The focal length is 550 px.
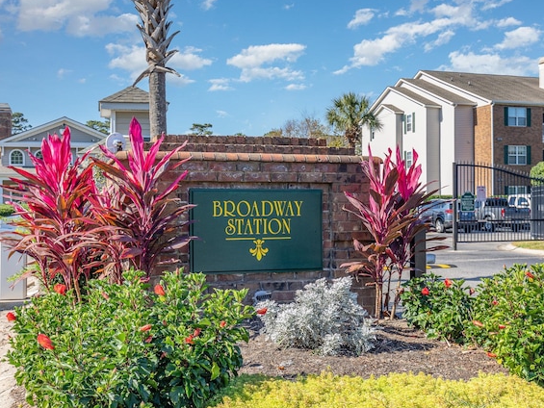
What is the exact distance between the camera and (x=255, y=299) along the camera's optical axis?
563 centimetres

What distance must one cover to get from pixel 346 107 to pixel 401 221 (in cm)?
3107

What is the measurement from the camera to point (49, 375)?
277cm

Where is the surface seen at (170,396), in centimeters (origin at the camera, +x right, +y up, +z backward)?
(-52, -100, -284)

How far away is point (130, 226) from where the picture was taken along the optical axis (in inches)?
188

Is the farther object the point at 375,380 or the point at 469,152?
the point at 469,152

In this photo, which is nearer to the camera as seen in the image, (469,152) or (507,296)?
(507,296)

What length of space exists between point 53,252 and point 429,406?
3.63 metres

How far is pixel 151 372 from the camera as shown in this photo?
292 cm

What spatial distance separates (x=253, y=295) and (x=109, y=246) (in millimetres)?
1685

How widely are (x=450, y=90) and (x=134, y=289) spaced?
113 ft

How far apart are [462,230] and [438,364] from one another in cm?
2266

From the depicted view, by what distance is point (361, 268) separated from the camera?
19.4 ft

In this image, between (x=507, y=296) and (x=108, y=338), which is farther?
(x=507, y=296)

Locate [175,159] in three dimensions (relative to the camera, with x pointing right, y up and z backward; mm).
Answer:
(-966, 449, -5548)

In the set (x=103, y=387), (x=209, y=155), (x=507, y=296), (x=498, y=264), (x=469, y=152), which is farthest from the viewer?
(x=469, y=152)

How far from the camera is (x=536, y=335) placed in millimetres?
3442

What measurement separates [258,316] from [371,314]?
139cm

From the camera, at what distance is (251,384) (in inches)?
124

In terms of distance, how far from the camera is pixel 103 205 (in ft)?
17.0

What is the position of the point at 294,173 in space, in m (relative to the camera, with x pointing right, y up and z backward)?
(0.24, 0.32, -5.86)

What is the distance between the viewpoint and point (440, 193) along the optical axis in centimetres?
3095

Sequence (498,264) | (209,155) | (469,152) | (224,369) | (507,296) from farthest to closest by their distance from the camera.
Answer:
1. (469,152)
2. (498,264)
3. (209,155)
4. (507,296)
5. (224,369)
